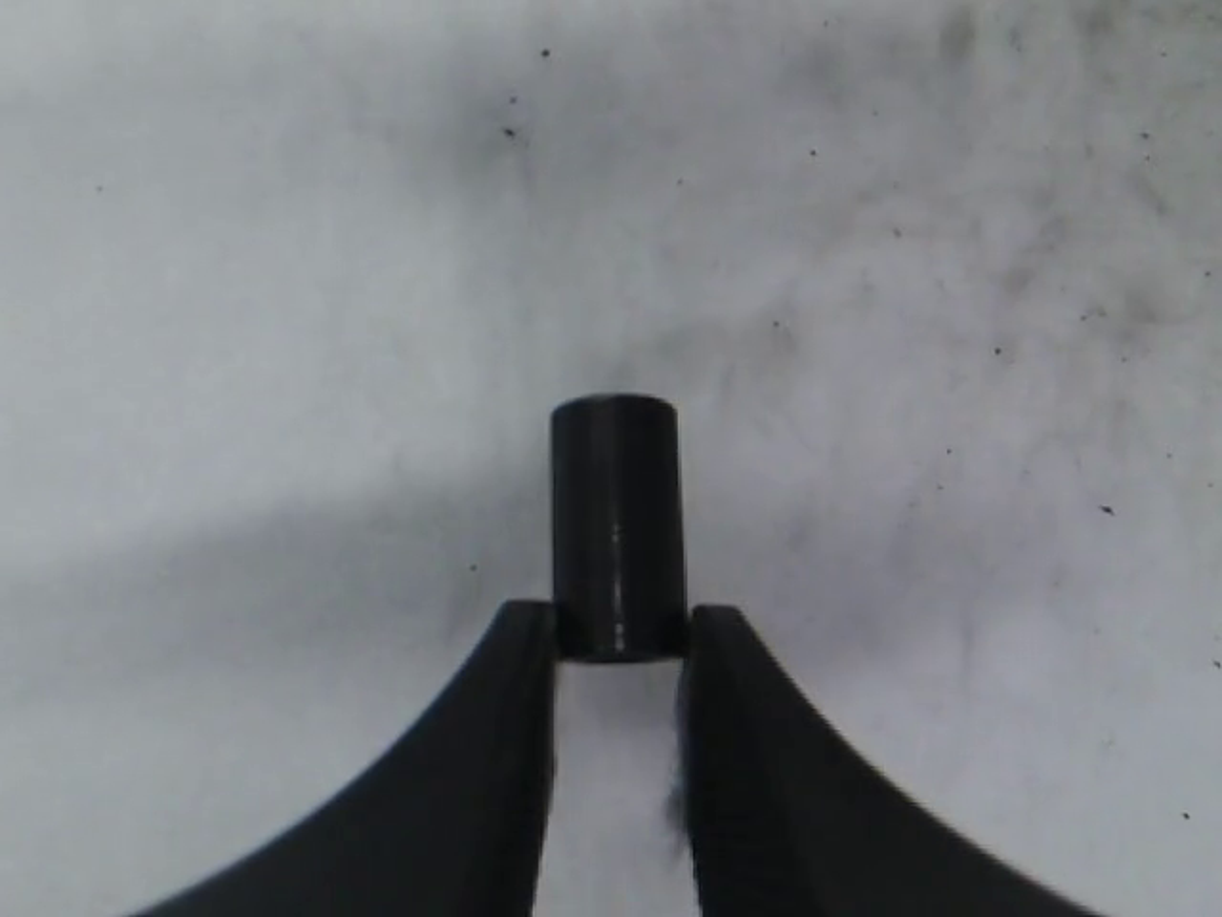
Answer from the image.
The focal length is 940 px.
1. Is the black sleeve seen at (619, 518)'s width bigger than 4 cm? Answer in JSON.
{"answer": false}
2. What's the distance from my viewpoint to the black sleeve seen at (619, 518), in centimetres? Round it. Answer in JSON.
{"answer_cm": 12}
